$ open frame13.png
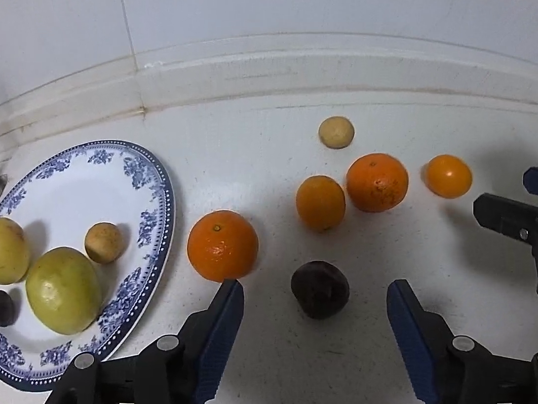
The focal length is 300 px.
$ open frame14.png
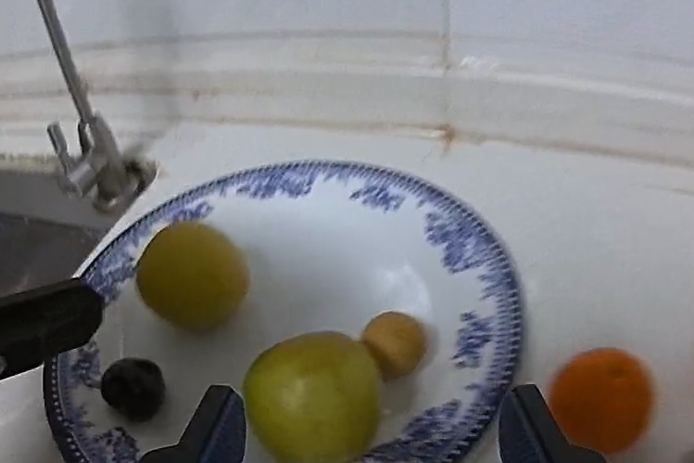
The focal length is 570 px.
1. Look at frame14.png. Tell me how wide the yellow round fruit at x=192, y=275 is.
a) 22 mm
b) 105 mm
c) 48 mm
c
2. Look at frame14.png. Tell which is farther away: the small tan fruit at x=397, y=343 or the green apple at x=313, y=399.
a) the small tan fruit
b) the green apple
a
